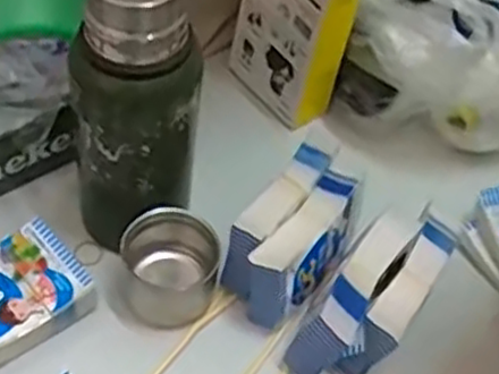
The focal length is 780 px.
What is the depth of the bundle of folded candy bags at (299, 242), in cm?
50.7
